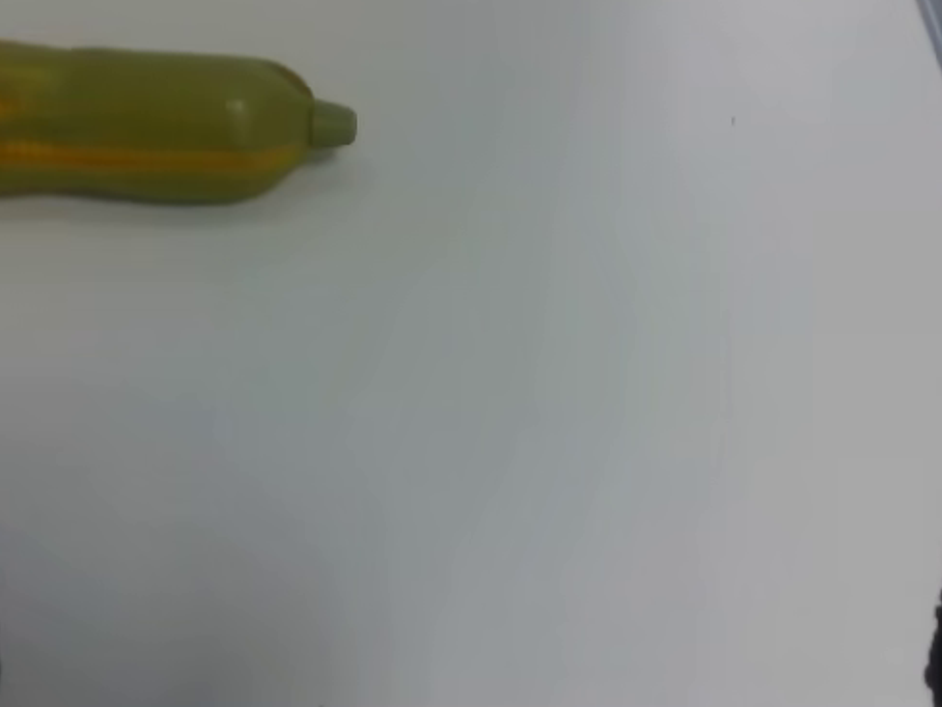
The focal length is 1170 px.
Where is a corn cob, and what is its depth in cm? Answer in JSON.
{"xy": [78, 124], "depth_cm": 38.3}
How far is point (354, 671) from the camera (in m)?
0.342
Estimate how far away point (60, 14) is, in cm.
44.4
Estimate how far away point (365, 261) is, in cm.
40.4
